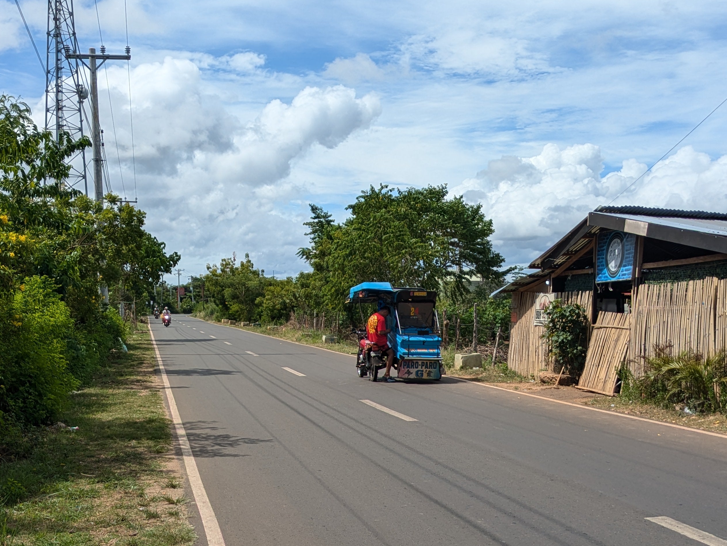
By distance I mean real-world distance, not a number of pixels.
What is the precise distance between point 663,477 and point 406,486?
2.90 meters

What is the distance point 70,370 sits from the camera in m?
17.9

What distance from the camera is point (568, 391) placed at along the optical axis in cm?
1958

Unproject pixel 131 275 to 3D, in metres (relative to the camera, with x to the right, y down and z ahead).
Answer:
(-8.49, 0.12, 30.41)

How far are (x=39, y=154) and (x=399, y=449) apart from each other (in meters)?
10.4

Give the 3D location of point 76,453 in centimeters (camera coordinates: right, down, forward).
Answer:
(-373, 234, 1058)

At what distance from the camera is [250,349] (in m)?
37.4

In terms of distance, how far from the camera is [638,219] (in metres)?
18.0

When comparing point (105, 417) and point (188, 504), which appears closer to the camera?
point (188, 504)

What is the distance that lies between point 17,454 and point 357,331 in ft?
76.2

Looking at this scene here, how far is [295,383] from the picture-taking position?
20.9 metres

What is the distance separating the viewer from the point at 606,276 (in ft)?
65.6

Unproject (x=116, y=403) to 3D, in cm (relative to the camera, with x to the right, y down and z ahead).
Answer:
(-492, 260, 1629)

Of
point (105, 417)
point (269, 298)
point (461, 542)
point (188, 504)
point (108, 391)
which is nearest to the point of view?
point (461, 542)

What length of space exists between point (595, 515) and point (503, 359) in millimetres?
22248

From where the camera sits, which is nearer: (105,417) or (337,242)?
(105,417)

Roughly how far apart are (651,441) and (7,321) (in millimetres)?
8960

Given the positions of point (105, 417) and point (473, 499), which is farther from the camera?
point (105, 417)

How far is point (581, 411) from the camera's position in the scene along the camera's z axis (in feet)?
51.4

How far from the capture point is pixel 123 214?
1075 inches

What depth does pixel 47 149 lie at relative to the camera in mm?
17873

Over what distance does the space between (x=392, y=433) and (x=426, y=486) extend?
12.3ft

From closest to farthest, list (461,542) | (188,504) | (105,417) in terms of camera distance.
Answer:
1. (461,542)
2. (188,504)
3. (105,417)
